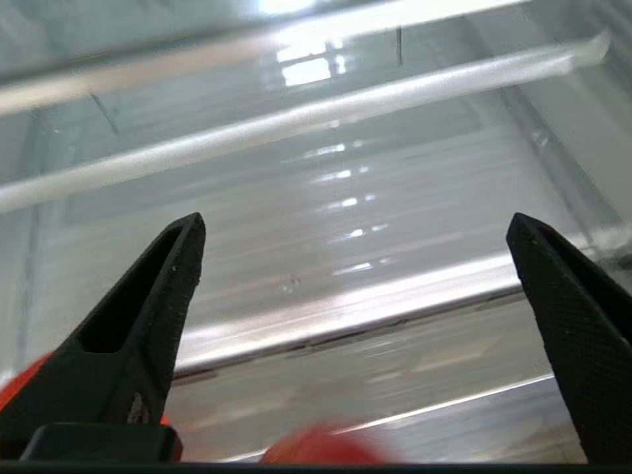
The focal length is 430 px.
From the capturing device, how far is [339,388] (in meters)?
0.28

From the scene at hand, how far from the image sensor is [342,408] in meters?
0.27

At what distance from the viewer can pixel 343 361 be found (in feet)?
0.94

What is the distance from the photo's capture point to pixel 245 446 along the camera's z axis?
0.884ft
